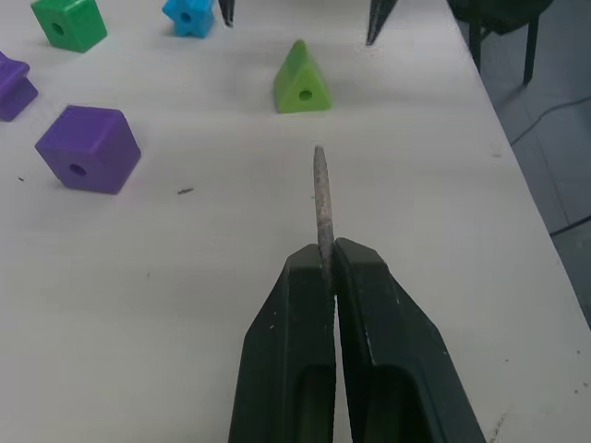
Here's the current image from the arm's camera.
what depth is pixel (109, 191) at
In cm, please. A rough figure will do. Answer in a sentence. -> It's 17 cm away.
does pixel (22, 69) sit further than 8 cm away from the lens
Write 1 for yes and 0 for no. -> 1
Report the depth value at pixel (42, 60). In cm, please. A rough figure will do. Tell me briefly. -> Approximately 25 cm.
From where this photo was taken, how far away is pixel (103, 19), in cm? A rough figure will do. Tell me briefly. -> Roughly 28 cm from the viewpoint.
